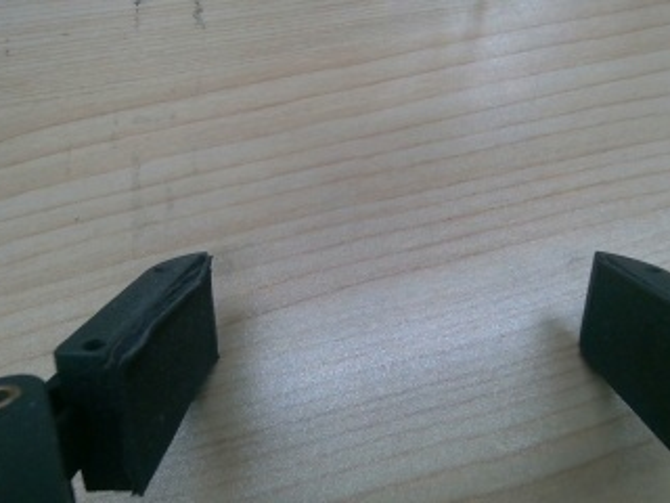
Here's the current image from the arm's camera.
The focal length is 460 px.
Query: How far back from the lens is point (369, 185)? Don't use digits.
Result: five inches
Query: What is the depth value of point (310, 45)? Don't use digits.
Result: six inches
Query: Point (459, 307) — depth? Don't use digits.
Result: four inches
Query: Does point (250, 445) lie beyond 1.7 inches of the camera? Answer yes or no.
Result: yes
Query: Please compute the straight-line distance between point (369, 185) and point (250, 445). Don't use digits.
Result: three inches
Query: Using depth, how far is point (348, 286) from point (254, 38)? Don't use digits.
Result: four inches
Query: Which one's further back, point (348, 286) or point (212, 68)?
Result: point (212, 68)
